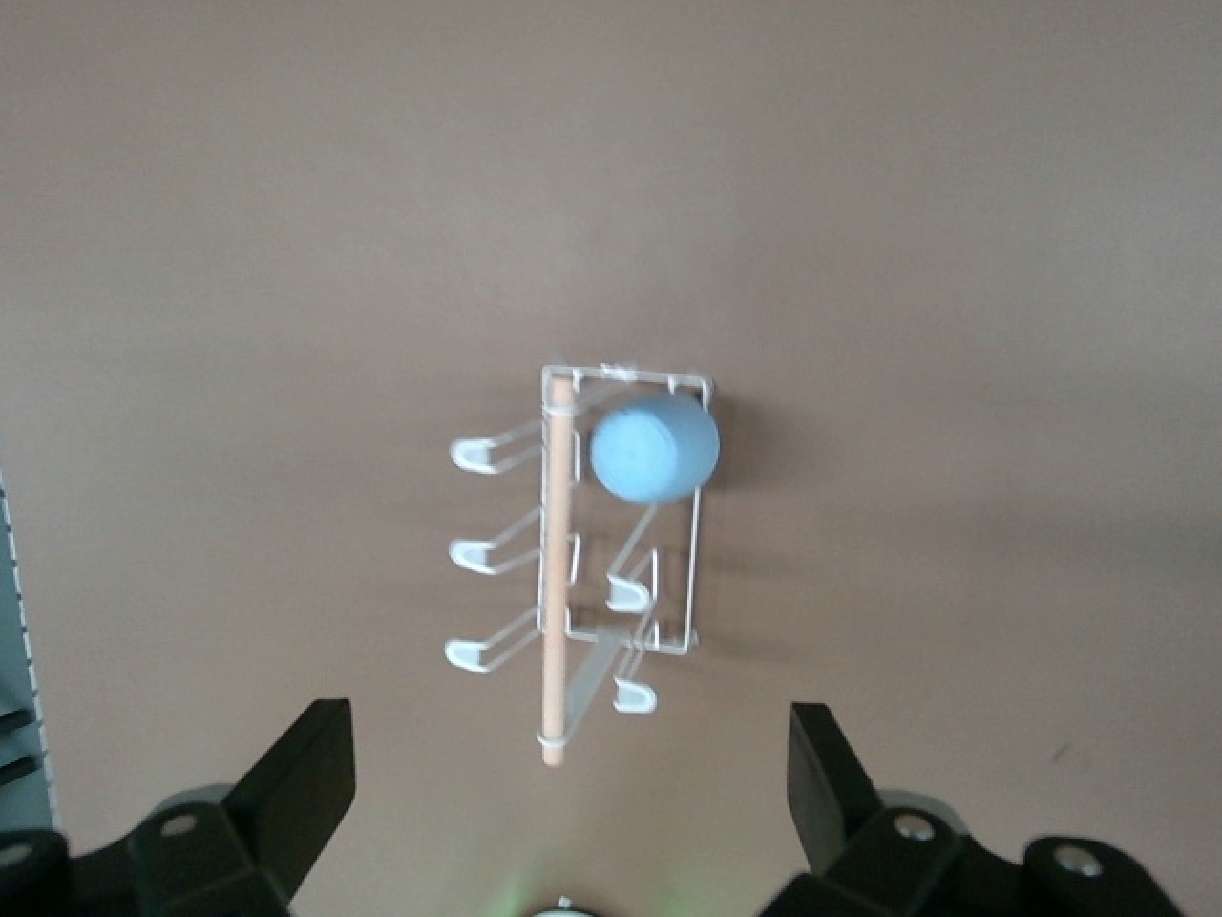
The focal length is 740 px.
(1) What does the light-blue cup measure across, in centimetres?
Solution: 6.3
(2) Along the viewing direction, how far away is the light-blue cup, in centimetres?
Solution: 43.3
